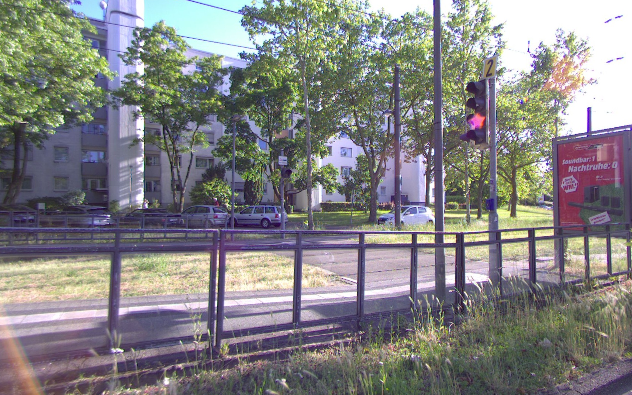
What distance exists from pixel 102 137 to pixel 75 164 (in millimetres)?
3576

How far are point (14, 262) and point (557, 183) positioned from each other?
12319 millimetres

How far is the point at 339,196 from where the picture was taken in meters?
54.0

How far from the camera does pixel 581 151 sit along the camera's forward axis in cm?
703

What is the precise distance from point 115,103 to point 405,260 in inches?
1277

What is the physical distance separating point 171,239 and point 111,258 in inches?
150

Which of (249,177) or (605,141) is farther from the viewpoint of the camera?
(249,177)

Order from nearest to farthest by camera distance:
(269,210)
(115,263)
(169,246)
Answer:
(115,263), (169,246), (269,210)

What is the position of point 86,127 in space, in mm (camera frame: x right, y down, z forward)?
(-23279, -6801, 37818)

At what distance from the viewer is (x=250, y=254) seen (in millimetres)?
9673

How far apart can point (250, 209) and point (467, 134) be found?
19.1 m

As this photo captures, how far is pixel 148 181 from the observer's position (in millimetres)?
44270

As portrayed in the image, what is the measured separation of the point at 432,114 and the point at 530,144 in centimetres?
4505

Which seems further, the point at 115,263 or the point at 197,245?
the point at 197,245

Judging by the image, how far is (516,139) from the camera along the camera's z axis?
39469 millimetres

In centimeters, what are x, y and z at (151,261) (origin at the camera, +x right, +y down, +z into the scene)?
(-352, 131, 791)

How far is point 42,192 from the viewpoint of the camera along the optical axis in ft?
115

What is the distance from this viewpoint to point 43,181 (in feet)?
115

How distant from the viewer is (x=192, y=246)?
1119cm

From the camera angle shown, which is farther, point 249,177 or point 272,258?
point 249,177

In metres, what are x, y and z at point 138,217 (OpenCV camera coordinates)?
(-6.01, 0.65, 12.55)

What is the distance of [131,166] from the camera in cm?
3544

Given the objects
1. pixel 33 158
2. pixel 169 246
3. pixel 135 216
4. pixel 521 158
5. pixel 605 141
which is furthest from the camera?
pixel 521 158
